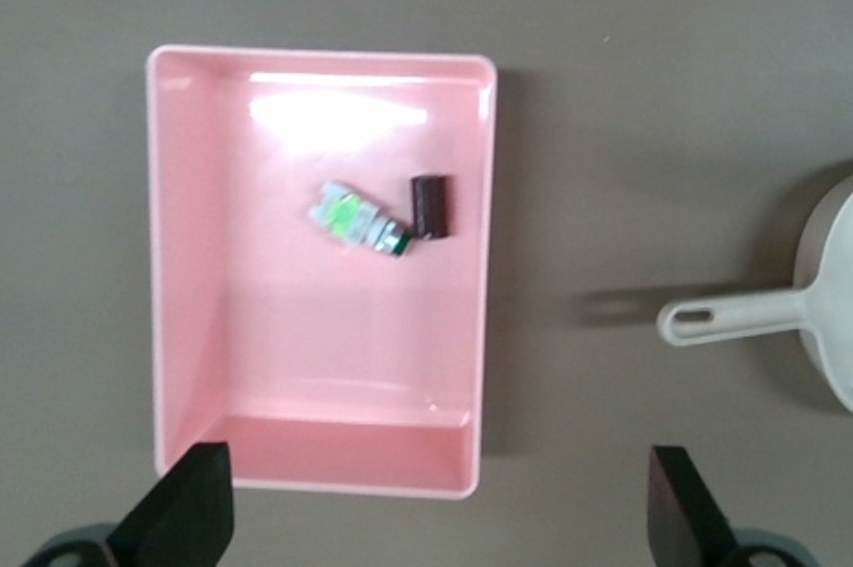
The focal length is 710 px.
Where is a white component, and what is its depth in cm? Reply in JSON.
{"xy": [357, 220], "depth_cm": 58.0}
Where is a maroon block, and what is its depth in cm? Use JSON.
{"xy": [431, 203], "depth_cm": 57.7}
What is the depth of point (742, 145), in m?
0.589
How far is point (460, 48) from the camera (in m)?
0.585
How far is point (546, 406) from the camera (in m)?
0.619
